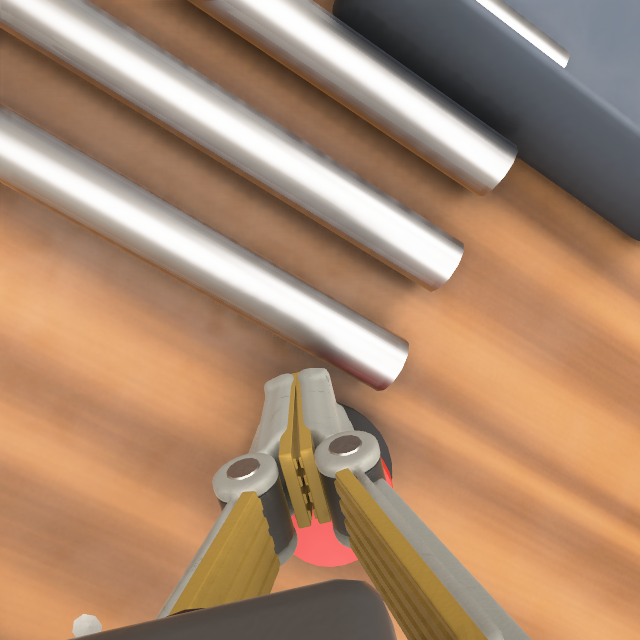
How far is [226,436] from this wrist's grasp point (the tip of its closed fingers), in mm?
59

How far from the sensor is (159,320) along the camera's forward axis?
0.205m

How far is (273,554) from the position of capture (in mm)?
117

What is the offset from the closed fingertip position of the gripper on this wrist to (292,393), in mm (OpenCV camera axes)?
(-4, -10, -7)

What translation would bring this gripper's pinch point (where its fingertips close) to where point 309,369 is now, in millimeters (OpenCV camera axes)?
(2, -17, 7)

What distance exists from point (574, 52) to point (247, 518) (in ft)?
0.858

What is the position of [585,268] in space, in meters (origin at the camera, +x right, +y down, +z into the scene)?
(0.138, -0.027, 0.243)

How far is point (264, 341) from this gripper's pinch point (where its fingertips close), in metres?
0.055

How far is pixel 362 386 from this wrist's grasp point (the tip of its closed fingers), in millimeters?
60

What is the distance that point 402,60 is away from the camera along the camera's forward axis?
0.207m

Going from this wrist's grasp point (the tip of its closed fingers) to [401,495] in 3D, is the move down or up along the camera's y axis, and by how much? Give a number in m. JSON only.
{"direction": "down", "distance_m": 0.050}

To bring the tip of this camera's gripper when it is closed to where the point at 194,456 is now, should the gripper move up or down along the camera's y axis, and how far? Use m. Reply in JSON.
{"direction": "down", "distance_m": 0.026}

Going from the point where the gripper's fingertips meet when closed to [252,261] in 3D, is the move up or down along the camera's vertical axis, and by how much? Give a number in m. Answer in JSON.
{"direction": "up", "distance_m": 0.058}

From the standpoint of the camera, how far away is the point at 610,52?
23.7 centimetres

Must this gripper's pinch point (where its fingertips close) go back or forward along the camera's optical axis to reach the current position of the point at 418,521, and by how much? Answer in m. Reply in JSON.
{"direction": "back", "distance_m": 0.070}

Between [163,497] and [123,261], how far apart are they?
10.5cm

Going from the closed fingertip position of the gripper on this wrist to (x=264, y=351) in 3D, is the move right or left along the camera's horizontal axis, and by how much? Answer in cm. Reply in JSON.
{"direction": "left", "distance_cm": 1.9}

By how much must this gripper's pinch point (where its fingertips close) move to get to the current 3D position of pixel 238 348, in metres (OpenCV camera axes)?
(-0.031, -0.022, 0.043)

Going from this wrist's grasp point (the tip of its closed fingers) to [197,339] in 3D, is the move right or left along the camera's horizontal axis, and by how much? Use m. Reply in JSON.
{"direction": "left", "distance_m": 0.048}

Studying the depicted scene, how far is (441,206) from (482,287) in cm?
4.5
